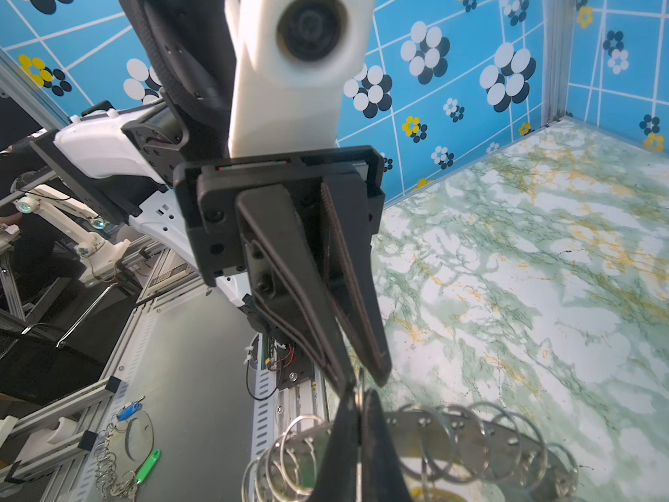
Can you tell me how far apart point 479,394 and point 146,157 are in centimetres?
45.4

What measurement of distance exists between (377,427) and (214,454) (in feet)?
1.749

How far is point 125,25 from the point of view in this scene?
1.736 ft

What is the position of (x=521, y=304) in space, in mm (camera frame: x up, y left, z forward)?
(-77, -287, 425)

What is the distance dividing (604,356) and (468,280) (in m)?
0.198

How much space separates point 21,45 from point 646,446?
1.038 m

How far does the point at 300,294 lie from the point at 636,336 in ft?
1.513

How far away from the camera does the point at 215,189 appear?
0.116 metres

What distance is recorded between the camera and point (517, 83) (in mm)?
663

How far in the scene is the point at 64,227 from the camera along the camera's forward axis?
1.135 metres

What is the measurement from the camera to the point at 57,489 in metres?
0.595

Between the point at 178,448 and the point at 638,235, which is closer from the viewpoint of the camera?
the point at 638,235

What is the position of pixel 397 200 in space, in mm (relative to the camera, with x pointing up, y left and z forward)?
(124, -167, 735)

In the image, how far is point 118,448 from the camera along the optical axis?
0.590m

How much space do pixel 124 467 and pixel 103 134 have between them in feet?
1.830

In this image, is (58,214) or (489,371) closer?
(489,371)

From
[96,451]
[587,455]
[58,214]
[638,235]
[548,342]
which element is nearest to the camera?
[587,455]

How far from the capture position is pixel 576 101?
0.643 meters

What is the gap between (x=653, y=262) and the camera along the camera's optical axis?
37.8 cm

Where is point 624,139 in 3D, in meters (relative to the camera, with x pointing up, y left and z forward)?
(0.220, -0.607, 0.553)

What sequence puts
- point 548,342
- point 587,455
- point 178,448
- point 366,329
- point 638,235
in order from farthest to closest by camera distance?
point 178,448
point 638,235
point 548,342
point 587,455
point 366,329

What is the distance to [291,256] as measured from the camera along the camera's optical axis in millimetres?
111

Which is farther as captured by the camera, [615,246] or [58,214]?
[58,214]
